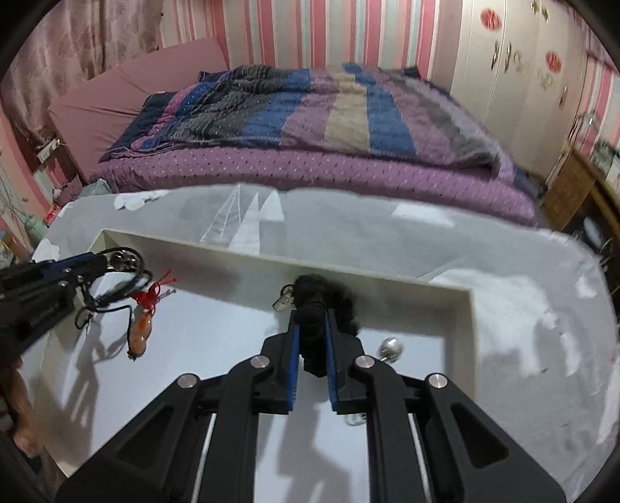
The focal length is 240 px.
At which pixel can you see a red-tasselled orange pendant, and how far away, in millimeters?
(140, 329), 148 millimeters

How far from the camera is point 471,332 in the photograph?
0.404 feet

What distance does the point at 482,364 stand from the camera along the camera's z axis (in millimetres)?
137

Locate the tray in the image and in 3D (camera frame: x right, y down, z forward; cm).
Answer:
(349, 273), at (2.4, 1.2, 14.9)

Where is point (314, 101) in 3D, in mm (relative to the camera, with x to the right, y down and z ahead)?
(19, -757, 1009)

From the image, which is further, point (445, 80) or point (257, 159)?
point (445, 80)

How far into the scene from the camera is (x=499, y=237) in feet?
0.688

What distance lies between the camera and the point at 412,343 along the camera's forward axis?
0.152 meters

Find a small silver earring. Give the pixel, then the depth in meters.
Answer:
[390, 347], 0.149 meters

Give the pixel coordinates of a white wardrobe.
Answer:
[515,58]

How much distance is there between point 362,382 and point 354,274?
0.284 feet

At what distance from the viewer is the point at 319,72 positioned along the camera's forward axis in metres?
1.522

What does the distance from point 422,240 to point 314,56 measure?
8.499ft

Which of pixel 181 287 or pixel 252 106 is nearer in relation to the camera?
pixel 181 287

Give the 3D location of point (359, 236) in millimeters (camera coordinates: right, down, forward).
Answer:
(44, -16, 209)

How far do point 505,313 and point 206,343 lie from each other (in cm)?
25.2

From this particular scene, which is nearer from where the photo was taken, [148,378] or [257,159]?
[148,378]

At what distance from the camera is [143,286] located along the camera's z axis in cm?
16.4

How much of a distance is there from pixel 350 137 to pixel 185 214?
0.710 m

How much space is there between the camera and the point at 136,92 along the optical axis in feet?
3.312

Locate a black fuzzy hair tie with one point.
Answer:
(341, 302)

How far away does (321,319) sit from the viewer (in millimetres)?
109
